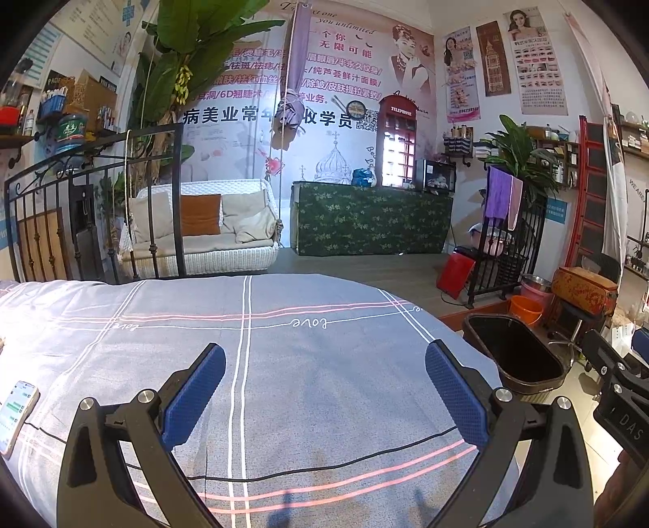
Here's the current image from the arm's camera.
Give me the difference in range between the spot at (326, 85) and the spot at (200, 244), the first being farther. Round it.
=> Relative to the camera, the spot at (326, 85) is deeper than the spot at (200, 244) by 0.8 m.
how about the spot at (190, 242), is it farther than 2 m from the camera
Return a boolean.
=> false
How far is the spot at (285, 76) from me, looking through this camera? Round it.
=> The z-distance from the camera to the spot at (285, 76) is 2.1 m.
What's the z-distance of the spot at (278, 354) from the camera? Round it.
=> The camera is separated from the spot at (278, 354) by 0.4 m.
